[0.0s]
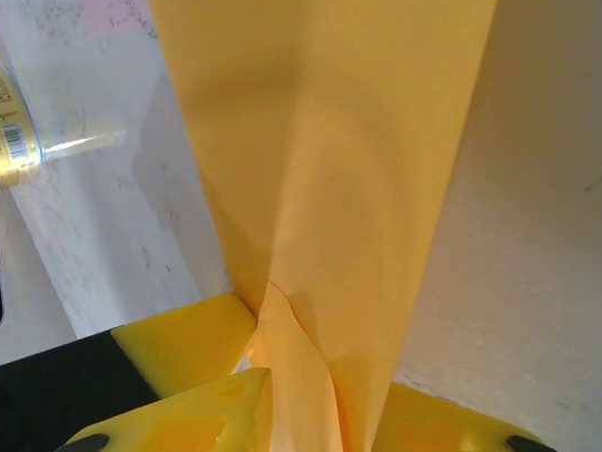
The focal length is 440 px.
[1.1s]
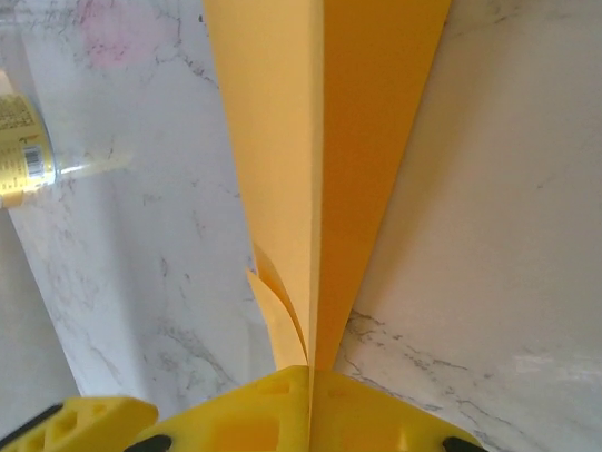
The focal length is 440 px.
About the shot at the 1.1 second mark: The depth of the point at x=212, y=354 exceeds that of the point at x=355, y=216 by 111 millimeters.
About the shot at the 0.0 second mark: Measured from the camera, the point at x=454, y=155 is 67 millimeters away.
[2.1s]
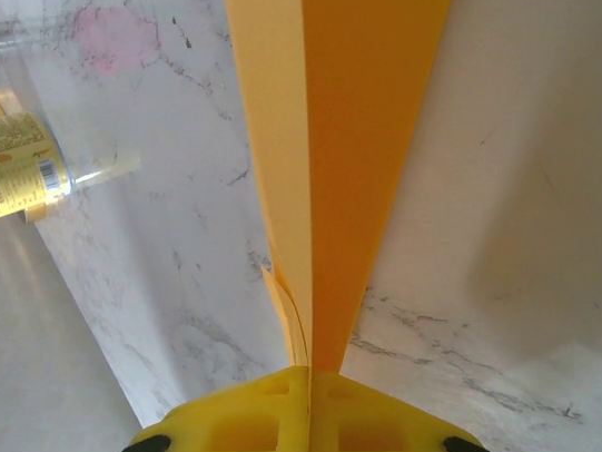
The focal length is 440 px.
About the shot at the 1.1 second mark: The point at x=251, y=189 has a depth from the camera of 148 millimeters.
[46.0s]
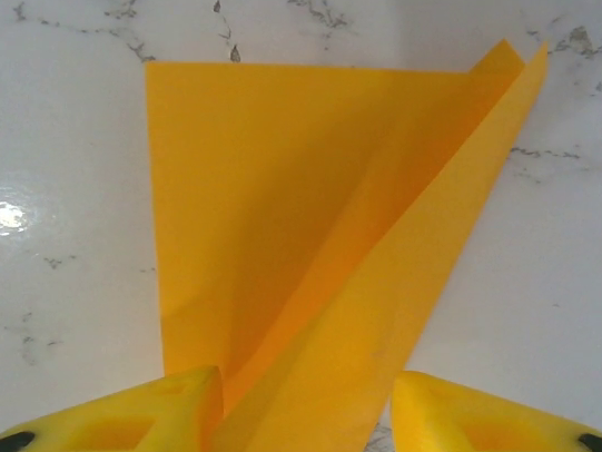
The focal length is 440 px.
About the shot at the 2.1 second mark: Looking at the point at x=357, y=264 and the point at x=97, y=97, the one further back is the point at x=97, y=97.
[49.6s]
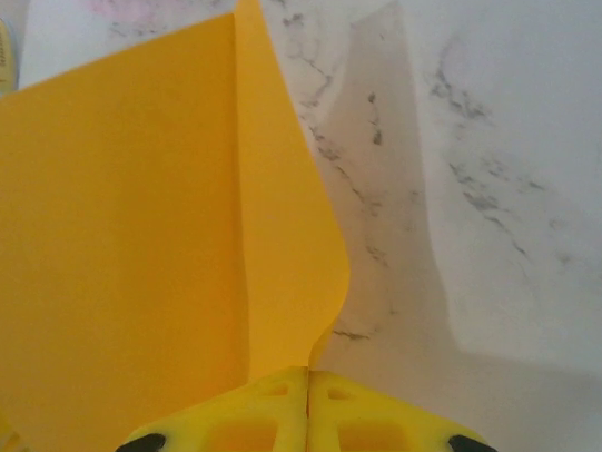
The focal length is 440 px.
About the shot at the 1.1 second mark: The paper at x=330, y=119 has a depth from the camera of 103 millimeters.
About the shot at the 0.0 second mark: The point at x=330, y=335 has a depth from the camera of 100 millimeters.
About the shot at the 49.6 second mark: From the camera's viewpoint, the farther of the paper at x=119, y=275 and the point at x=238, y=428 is the paper at x=119, y=275.
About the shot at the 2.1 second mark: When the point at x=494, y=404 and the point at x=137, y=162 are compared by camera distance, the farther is the point at x=137, y=162.
